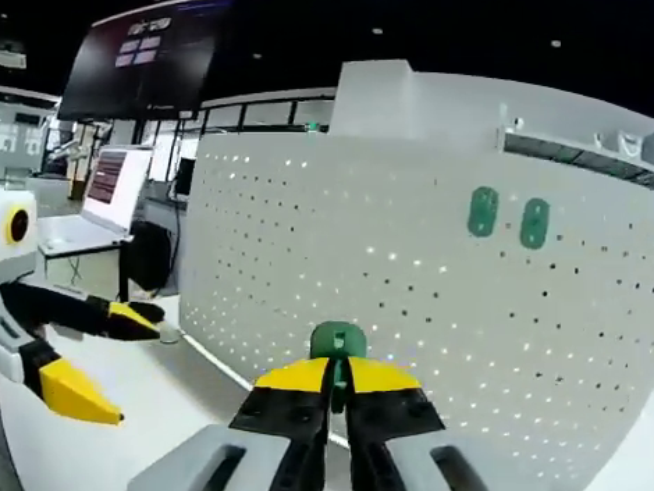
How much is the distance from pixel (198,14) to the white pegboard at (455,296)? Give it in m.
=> Pixel (198,14) and the white pegboard at (455,296) sit about 0.80m from each other.
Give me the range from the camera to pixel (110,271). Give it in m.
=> The estimated depth of pixel (110,271) from the camera is 2.28m.
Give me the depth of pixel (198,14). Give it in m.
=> Along the camera's viewing axis, pixel (198,14) is 0.51m out.
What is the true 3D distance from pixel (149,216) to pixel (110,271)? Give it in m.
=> The vector from pixel (149,216) to pixel (110,271) has a length of 0.71m.
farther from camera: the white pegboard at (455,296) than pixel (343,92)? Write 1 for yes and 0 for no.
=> 0
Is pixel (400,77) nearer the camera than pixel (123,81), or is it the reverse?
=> Of pixel (400,77) and pixel (123,81), the camera is closer to pixel (123,81).
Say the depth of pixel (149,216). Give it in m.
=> Pixel (149,216) has a depth from the camera of 2.63m.
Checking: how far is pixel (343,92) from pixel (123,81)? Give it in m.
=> The segment joining pixel (343,92) and pixel (123,81) has a length of 2.67m.
